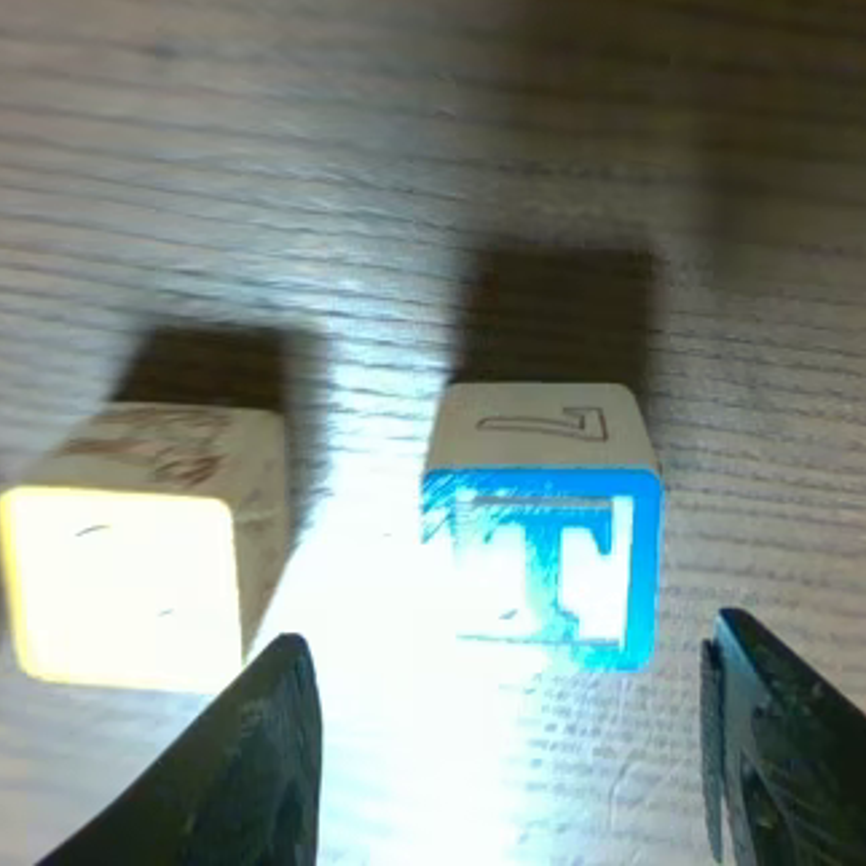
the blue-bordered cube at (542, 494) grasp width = 29 millimeters
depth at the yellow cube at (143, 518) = 112 millimeters
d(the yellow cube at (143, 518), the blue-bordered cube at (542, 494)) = 52 millimeters
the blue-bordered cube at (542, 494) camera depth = 106 millimeters
